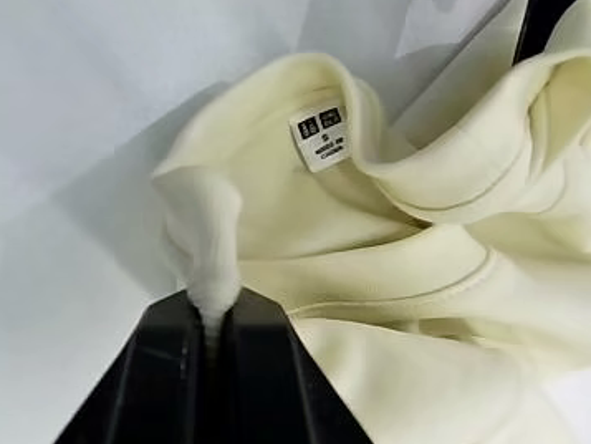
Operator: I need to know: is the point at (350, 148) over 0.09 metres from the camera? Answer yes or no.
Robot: yes
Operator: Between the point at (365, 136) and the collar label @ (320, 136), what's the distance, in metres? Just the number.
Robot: 0.011
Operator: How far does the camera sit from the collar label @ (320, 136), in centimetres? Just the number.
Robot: 13.9
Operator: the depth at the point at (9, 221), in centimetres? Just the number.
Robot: 10.3
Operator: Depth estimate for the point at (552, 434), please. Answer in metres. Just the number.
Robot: 0.194
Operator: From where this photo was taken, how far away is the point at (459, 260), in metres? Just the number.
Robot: 0.146
